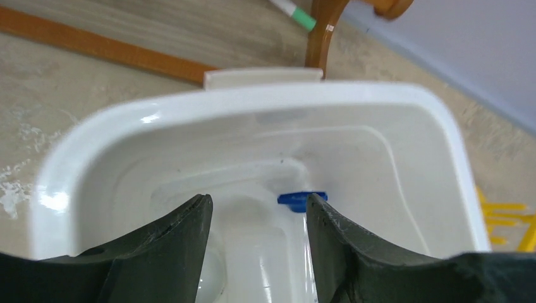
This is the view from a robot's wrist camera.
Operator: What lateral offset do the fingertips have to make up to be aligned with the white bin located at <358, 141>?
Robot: That's 8.1 centimeters to the right.
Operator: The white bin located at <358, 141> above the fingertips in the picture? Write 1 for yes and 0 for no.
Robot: 1.
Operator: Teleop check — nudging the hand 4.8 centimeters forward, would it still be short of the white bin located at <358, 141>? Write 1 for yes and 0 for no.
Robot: 1
